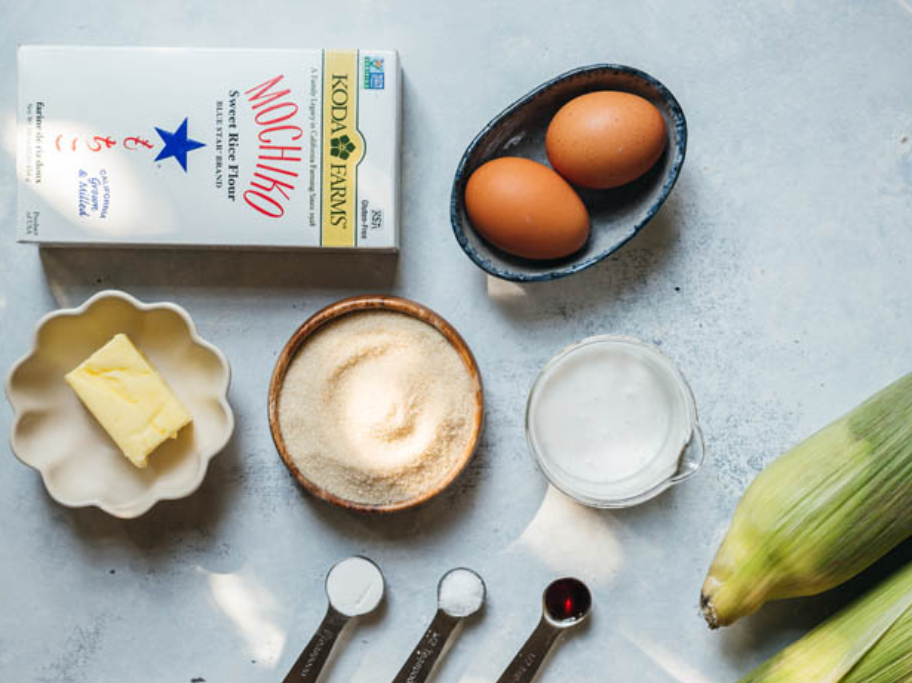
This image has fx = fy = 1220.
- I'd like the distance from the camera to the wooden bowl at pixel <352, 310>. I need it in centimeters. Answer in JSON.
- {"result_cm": 54.1}
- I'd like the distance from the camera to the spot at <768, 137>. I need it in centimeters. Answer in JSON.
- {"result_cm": 57.4}
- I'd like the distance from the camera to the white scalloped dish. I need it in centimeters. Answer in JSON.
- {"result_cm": 55.4}
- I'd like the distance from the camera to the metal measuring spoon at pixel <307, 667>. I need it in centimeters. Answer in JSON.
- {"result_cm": 55.8}
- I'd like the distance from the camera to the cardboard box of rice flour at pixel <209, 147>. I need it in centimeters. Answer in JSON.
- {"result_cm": 53.4}
